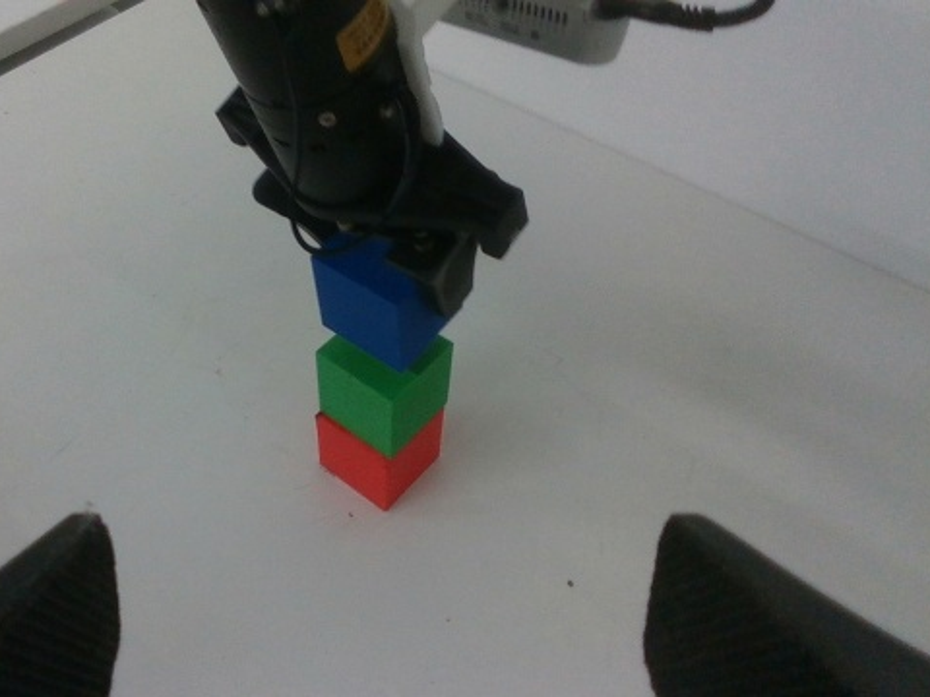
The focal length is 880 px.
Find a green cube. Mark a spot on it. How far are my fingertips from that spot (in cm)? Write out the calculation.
Where the fingertips would meet: pixel (384, 580), depth: about 11.9 cm
Green cube: pixel (380, 399), depth: about 42.1 cm
Forward = object depth - fingertip depth = 42.1 - 11.9 = 30.2 cm
Right of the fingertips: about 1.5 cm
Down from the fingertips: about -0.6 cm
Straight-line distance = sqrt(forward^2 + right^2 + down^2) = sqrt(30.2^2 + 1.5^2 + (-0.6)^2) = 30.2 cm
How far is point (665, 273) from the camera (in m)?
0.61
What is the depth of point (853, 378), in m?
0.55
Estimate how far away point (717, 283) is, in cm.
60.1
